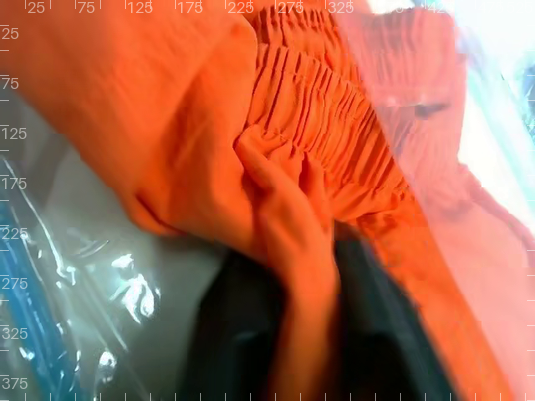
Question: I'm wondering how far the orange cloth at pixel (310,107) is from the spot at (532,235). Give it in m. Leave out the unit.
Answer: 0.139

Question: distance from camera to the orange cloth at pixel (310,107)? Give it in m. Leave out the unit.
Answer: 0.094

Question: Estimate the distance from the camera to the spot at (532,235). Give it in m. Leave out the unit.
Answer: 0.157

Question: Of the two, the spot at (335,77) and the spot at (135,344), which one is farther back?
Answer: spot at (335,77)

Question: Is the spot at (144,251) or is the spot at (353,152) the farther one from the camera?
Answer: spot at (353,152)

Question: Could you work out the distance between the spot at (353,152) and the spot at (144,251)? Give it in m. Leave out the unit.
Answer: 0.069

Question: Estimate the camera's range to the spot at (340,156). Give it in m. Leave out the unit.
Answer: 0.102

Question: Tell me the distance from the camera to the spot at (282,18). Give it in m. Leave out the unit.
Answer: 0.097

